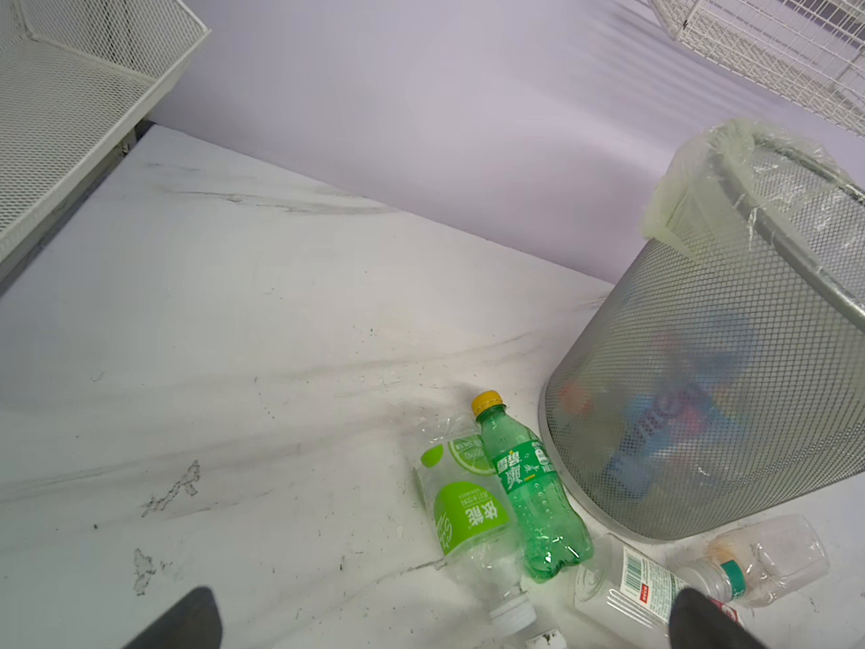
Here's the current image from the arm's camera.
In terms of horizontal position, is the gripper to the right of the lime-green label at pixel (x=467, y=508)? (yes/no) No
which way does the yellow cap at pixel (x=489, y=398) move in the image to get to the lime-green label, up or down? down
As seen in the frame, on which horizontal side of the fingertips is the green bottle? right
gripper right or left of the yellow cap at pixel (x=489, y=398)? left
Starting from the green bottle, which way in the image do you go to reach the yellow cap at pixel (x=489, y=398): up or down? up
